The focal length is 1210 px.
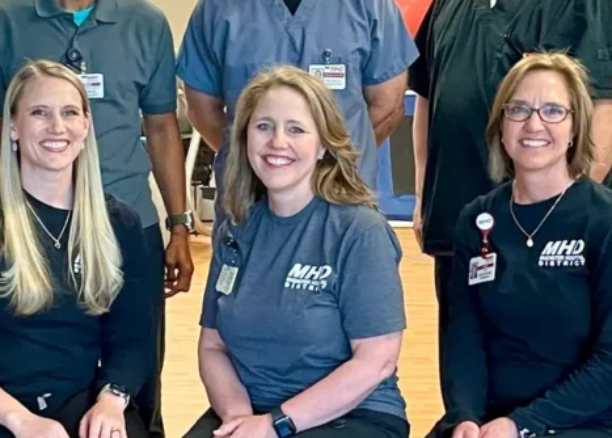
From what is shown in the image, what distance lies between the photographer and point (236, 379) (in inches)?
94.9

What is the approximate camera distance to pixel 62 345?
2.34 m

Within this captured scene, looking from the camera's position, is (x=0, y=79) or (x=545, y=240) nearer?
(x=545, y=240)

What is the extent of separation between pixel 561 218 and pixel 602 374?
0.30 m

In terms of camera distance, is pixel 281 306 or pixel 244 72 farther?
pixel 244 72

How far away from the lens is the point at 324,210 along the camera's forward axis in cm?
239

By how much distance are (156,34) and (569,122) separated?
3.32 ft

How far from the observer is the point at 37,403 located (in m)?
2.31

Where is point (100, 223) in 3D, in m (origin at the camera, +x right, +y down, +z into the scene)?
(-0.40, 0.01, 2.34)

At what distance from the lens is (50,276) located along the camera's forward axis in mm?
2297

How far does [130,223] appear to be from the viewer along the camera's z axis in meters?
2.40

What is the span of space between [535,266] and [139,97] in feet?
3.41

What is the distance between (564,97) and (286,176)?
55 cm

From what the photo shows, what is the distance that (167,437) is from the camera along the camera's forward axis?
4228 mm

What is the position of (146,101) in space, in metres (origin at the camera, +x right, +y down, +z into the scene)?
(-0.37, -0.27, 2.83)

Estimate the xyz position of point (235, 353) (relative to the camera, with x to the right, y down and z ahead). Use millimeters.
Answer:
(-141, 267, 2412)

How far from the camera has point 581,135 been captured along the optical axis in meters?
2.33

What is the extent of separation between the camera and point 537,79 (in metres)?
2.31

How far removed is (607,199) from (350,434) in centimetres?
66

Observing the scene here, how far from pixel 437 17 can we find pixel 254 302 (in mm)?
926

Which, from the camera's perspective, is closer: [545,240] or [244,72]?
[545,240]
